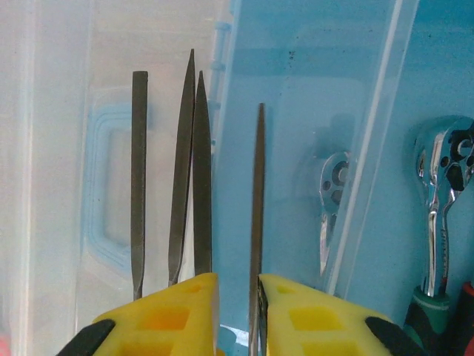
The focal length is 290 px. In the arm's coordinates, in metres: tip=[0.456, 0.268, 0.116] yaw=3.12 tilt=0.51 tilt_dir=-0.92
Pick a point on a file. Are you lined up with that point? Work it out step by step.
File: pixel (257, 185)
Going straight down, the gripper lands at: (288, 224)
Offset right in the image: about -0.021 m
Offset up in the image: about 0.025 m
Image right, in the arm's axes = (cos(yaw), sin(yaw)) = (cos(3.12), sin(3.12)) = (-1.000, 0.022)
Image up, in the arm's axes = (-sin(yaw), cos(yaw)) = (-0.022, -1.000)
Move = offset right * image right + offset up * image up = -0.021 * (-1.000, 0.022) + 0.025 * (-0.022, -1.000) = (0.020, -0.025) m
Goal = tip + move = (0.456, 0.268) + (0.020, -0.025) = (0.476, 0.243) m
Length of the move = sqrt(0.020^2 + (-0.025)^2) = 0.032 m
Lined up (within 0.02 m)? 0.032 >= 0.02, so no
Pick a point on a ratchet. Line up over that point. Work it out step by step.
Ratchet: pixel (444, 193)
Going straight down, the gripper lands at: (288, 224)
Offset right in the image: about 0.079 m
Offset up in the image: about 0.024 m
Image right, in the arm's axes = (cos(yaw), sin(yaw)) = (cos(3.12), sin(3.12)) = (-1.000, 0.022)
Image up, in the arm's axes = (-sin(yaw), cos(yaw)) = (-0.022, -1.000)
Move = offset right * image right + offset up * image up = 0.079 * (-1.000, 0.022) + 0.024 * (-0.022, -1.000) = (-0.080, -0.022) m
Goal = tip + move = (0.456, 0.268) + (-0.080, -0.022) = (0.376, 0.246) m
Length of the move = sqrt((-0.080)^2 + (-0.022)^2) = 0.083 m
Lined up before moving (within 0.02 m)? 0.083 >= 0.02, so no
